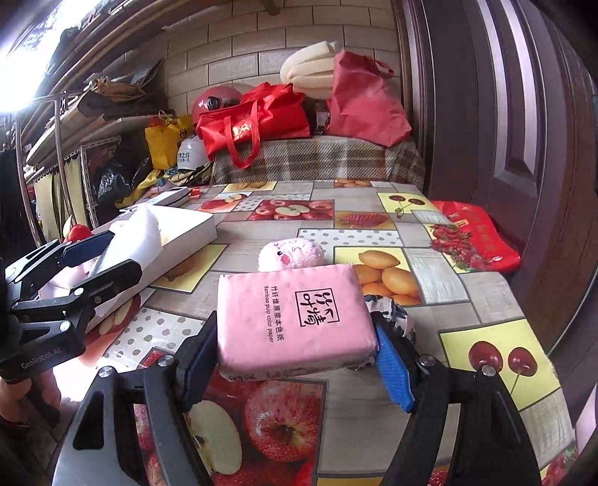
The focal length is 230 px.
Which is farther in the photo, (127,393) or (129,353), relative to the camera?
(129,353)

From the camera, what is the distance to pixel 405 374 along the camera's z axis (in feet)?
0.225

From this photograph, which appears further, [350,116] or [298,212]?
[350,116]

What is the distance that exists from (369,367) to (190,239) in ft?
0.943

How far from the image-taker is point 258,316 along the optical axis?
9.9 centimetres

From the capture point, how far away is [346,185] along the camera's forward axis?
22.92 inches

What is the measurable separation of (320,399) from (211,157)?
0.849 m

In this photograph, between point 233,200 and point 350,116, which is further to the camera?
point 350,116

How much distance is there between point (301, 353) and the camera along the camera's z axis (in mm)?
89

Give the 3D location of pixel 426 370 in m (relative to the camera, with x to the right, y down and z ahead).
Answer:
(0.048, 0.043, 0.067)

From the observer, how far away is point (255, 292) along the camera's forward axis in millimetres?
107

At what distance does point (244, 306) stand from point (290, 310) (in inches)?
0.83

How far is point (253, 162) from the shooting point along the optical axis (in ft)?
2.483

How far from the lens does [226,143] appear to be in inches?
27.51

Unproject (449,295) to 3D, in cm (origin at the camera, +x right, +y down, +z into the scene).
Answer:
(17.0, 4.7, 21.2)

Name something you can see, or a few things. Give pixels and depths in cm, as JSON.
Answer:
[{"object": "pink tissue pack", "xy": [291, 318], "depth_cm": 9.8}]

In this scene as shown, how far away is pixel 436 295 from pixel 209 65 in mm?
1334

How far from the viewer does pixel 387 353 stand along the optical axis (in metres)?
0.086
